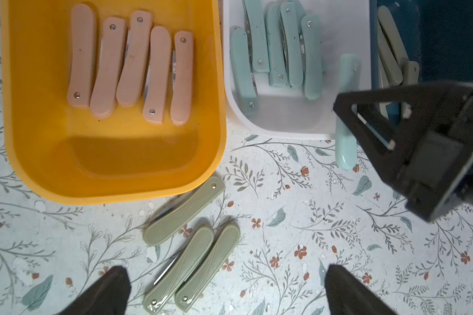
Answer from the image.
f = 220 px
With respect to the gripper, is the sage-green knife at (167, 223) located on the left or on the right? left
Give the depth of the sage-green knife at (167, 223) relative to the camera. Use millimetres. 237 mm
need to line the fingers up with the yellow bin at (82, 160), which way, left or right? left
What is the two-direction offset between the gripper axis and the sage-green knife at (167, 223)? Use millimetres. left by 69 mm / down by 82 mm
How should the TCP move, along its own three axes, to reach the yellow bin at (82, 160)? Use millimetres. left by 154 mm / down by 21 mm / forward by 137 mm
